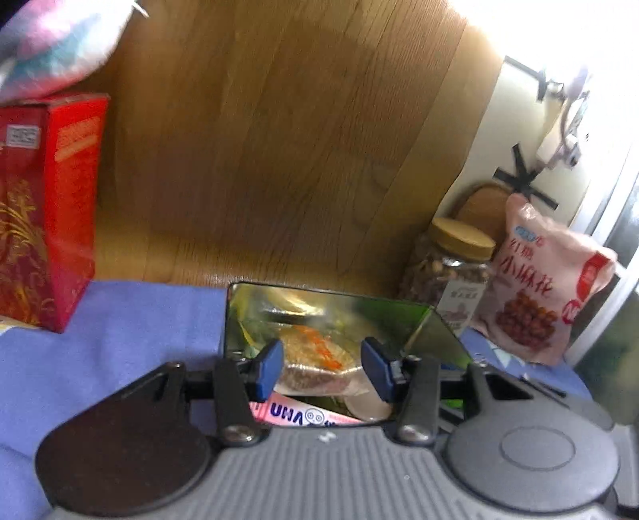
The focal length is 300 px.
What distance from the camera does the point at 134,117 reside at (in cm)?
21.3

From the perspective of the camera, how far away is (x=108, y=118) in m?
0.202

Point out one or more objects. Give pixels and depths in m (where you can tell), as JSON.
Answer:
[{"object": "sesame snack packet", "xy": [312, 352]}, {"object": "pink snack bag", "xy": [547, 296], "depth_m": 0.358}, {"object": "pink UHA packet", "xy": [304, 416]}, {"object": "red gift box", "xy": [44, 208]}, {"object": "blue cloth", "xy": [120, 320], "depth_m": 0.224}, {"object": "open mirror-lined box", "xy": [435, 336]}]

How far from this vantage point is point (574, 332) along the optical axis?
48.5cm

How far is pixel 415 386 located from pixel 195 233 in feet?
0.981

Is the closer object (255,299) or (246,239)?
(255,299)

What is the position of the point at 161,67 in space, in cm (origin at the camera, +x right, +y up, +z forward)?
(-15.4, 19.2, 19.3)

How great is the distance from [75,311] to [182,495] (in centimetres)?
27.8

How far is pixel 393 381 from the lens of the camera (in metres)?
0.101

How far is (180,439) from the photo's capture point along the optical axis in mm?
53

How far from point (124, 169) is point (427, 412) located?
32.4cm

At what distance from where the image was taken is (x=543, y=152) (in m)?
0.343

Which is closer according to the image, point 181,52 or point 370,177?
point 181,52

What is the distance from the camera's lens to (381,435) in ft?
0.193

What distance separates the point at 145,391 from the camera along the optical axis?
2.90 inches

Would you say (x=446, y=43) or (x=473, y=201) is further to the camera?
(x=473, y=201)

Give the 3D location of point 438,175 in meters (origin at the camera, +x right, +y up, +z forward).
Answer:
(0.142, 0.126, 0.346)

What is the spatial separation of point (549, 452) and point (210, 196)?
12.81 inches
